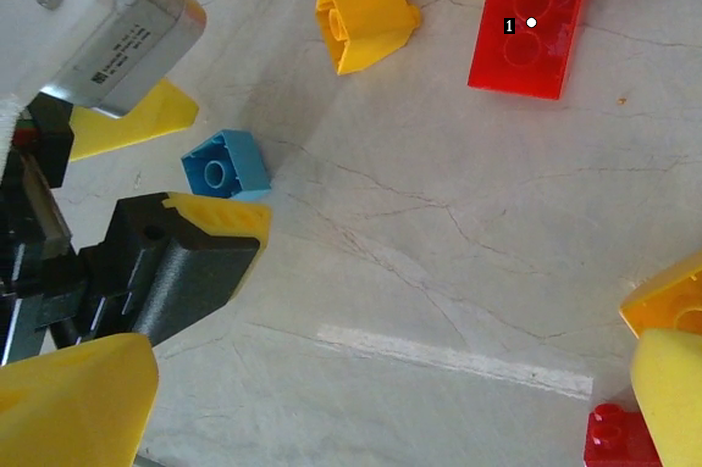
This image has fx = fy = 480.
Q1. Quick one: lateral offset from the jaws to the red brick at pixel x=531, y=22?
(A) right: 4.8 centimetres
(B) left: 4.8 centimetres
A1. (A)

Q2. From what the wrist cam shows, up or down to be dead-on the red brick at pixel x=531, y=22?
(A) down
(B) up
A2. (B)

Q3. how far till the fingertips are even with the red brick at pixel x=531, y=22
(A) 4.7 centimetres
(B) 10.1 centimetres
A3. (B)

